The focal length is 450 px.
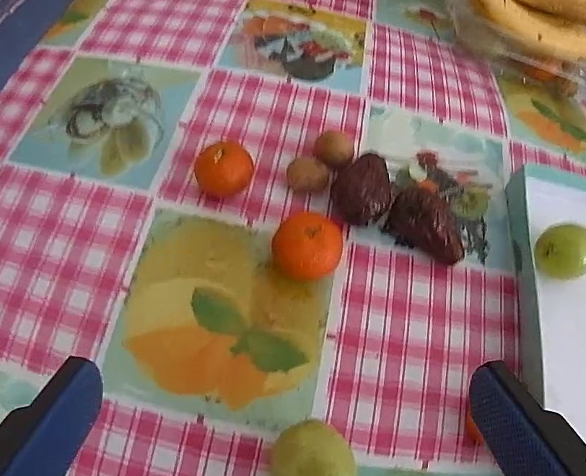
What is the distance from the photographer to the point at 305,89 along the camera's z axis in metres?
0.322

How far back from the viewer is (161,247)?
24.9 centimetres

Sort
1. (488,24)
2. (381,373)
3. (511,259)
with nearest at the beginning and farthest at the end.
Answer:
(381,373), (511,259), (488,24)

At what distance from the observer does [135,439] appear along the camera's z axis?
0.196 metres

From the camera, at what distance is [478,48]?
354mm

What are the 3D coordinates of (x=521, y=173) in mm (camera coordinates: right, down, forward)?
(160, -44, 279)

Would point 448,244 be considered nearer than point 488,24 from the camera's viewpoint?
Yes

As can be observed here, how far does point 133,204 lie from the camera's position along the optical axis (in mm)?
259

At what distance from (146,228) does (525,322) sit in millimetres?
239

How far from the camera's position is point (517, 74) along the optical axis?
0.384m

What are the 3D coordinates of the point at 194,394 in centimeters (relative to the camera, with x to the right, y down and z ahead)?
(-5.0, 8.0, 21.3)

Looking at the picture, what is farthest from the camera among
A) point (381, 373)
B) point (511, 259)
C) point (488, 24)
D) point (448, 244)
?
point (488, 24)

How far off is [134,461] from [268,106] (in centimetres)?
24.7

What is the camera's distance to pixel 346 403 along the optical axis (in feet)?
0.726

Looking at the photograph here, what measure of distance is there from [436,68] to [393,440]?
0.302m

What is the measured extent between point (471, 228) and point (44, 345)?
27.7 centimetres

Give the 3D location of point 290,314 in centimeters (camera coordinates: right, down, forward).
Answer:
(-0.1, 4.2, 24.2)

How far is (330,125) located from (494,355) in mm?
192

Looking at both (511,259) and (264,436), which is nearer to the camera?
(264,436)

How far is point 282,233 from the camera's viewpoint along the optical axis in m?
0.234

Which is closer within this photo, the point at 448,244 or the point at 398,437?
the point at 398,437

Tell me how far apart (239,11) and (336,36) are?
90 millimetres

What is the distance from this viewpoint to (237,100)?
12.23 inches
